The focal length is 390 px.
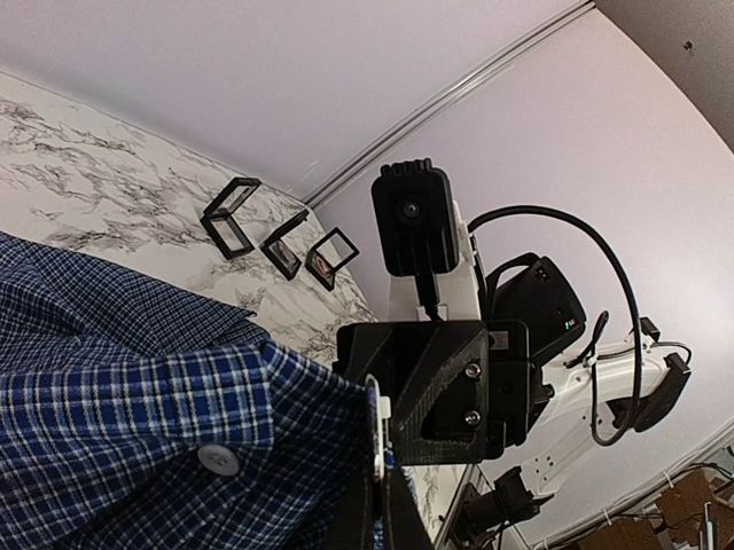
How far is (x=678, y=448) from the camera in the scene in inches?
24.10

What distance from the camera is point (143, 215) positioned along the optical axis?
0.38m

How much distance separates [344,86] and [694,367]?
0.93 metres

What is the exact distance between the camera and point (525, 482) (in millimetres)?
529

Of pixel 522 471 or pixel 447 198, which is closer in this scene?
pixel 447 198

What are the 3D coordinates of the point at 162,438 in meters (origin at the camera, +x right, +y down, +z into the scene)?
(-0.054, 0.039, 0.082)

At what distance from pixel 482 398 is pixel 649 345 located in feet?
1.03

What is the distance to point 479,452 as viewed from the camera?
0.504 feet

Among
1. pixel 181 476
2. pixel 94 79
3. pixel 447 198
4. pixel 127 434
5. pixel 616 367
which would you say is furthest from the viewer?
pixel 94 79

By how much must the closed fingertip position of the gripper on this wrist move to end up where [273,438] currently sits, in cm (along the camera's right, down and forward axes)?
(-2.8, -1.2, 0.1)

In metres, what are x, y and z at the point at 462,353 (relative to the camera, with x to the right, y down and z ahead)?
(0.035, 0.028, 0.148)

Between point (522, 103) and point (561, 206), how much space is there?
0.27 metres

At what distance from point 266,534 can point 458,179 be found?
2.762 ft

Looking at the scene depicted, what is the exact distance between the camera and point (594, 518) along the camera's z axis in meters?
0.65

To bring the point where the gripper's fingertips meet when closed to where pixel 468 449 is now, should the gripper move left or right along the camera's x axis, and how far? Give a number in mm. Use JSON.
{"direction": "right", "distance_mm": 38}

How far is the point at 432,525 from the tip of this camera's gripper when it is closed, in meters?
0.50

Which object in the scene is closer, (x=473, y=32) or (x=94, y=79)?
(x=94, y=79)

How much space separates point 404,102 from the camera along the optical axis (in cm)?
82.7

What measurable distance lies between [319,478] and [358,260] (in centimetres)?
82.0

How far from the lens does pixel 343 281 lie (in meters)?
0.81

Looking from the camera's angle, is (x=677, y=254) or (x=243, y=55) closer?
(x=243, y=55)

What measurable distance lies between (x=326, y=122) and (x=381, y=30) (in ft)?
0.74

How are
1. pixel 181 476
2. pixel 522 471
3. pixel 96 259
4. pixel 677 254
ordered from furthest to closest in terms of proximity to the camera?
pixel 677 254 > pixel 522 471 > pixel 96 259 > pixel 181 476

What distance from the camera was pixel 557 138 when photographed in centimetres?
77.2

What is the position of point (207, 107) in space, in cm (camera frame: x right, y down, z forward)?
(-27.3, -28.5, 54.5)

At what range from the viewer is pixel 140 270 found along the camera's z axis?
332 millimetres

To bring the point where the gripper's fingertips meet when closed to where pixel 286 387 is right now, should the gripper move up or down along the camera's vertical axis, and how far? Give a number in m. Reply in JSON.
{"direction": "up", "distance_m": 0.026}
